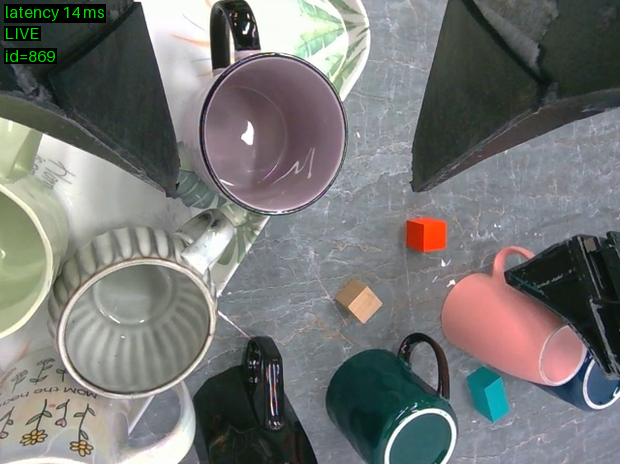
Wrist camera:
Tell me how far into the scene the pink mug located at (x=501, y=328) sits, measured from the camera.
~35.4 centimetres.
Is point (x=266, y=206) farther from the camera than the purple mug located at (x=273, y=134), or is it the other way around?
The purple mug located at (x=273, y=134).
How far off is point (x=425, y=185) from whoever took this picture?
~13.6 centimetres.
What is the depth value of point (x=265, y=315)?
~35.4 centimetres.
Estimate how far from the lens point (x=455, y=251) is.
~42.3 centimetres.
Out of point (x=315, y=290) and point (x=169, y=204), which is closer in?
Point (x=169, y=204).
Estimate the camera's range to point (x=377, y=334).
~40.5 centimetres.
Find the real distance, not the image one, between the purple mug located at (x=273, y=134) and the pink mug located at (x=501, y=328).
~24.4 centimetres.
